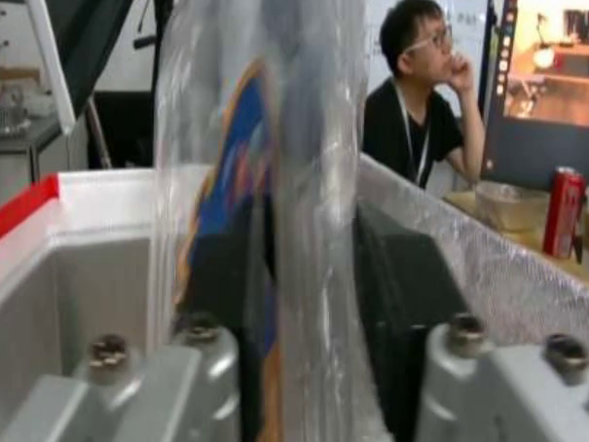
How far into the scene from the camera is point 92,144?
2445 mm

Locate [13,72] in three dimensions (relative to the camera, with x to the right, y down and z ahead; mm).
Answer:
(-1248, -494, 2006)

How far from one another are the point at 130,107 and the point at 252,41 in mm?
2423

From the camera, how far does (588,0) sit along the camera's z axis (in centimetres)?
112.7

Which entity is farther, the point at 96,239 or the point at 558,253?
the point at 558,253

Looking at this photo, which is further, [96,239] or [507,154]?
[507,154]

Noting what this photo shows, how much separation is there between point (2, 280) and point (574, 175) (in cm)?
123.8

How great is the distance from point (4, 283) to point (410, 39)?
162.9 centimetres

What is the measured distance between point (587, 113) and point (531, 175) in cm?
16.2

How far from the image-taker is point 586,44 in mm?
1139

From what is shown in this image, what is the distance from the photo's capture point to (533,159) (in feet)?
4.01

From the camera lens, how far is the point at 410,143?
1753 millimetres

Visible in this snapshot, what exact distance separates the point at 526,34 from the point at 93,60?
1.04 m

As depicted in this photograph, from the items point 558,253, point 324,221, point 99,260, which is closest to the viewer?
point 324,221

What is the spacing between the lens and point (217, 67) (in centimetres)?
15.8

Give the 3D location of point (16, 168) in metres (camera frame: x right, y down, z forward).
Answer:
(-0.927, -0.130, 1.511)

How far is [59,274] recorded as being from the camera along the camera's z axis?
246mm

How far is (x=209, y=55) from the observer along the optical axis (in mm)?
160

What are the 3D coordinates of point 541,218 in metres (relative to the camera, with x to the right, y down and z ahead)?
(0.665, -0.005, 1.309)

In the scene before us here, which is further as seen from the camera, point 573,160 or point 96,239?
point 573,160

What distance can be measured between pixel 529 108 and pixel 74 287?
1203mm

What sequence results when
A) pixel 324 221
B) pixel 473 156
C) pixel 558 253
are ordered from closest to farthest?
pixel 324 221
pixel 558 253
pixel 473 156

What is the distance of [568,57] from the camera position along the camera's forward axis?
1153 mm
